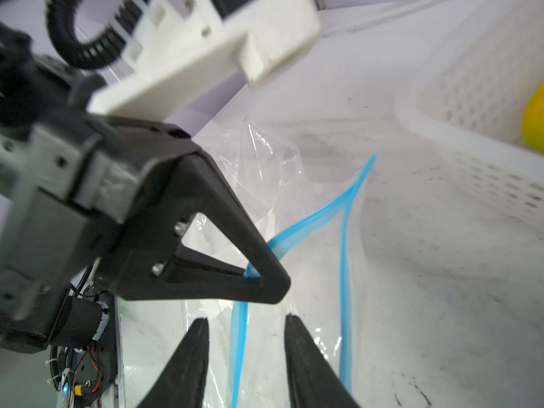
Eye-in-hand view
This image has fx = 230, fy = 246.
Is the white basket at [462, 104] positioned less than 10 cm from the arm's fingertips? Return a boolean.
False
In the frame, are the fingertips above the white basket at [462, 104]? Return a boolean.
False
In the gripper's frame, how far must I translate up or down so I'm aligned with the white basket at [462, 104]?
Up by 6.7 cm
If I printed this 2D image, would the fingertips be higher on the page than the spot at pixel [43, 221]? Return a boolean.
False
